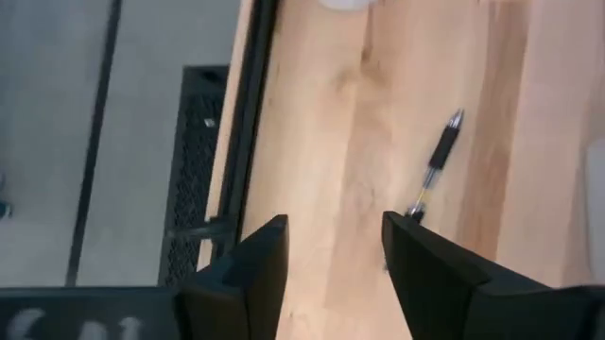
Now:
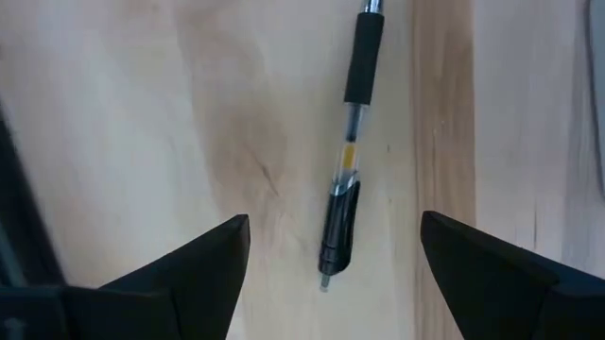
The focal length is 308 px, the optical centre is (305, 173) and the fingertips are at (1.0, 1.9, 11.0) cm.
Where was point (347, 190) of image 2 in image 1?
[415, 213]
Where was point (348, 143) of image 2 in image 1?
[424, 188]
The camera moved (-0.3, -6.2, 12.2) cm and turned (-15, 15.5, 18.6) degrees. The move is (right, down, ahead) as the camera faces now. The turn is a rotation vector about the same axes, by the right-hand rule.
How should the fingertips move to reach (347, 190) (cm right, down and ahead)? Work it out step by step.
In image 1: (415, 213)
Lens distortion: small
Corrected for the turn = (415, 213) rotated by (15, -15.5, -18.6) degrees = (323, 110)
Disparity in y = 110 − 190 = -80 px
Pixels from centre = 110 − 173 = -63 px
Depth = (focal length × move down − pixels from centre × move ahead) ÷ disparity = (308 × (-6.2) − (-63) × 12.2) ÷ (-80) = (-1909.6 − (-768.6)) ÷ (-80) = -1141 ÷ (-80) = 14.3 cm
Right of the camera = (x − centre x) × depth ÷ focal length = (347 − 305) × 14.3 ÷ 308 = 2.0 cm
Down from the camera = (y − centre y) × depth ÷ focal length = (190 − 173) × 14.3 ÷ 308 = 0.8 cm
From the fingertips = (right, down, depth) − fingertips = (2.0, 0.8, 14.3) − (1.0, 1.9, 11.0) = (1.0, -1.1, 3.3) cm
Between the fingers? no
